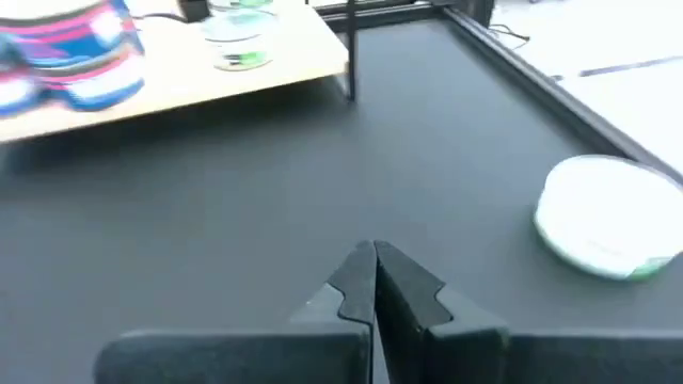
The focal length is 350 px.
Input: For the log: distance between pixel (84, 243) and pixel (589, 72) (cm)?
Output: 264.6 centimeters.
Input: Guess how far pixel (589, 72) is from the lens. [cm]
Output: 212.0 centimeters.
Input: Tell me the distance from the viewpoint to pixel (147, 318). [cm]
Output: 22.7 centimeters.
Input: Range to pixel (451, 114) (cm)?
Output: 37.0 centimeters.
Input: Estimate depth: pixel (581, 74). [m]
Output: 2.106 meters.
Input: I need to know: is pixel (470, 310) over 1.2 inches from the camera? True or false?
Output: True.
